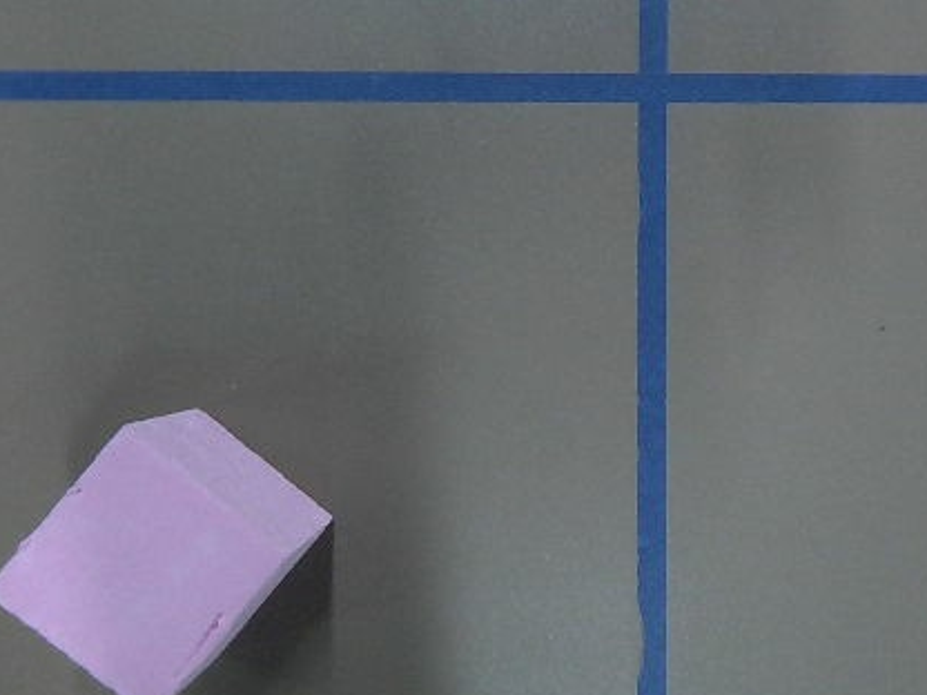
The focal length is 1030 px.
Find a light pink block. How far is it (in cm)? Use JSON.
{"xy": [177, 533], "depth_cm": 29.0}
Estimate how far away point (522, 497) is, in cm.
35.6
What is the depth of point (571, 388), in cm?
35.5
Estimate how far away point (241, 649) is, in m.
0.35
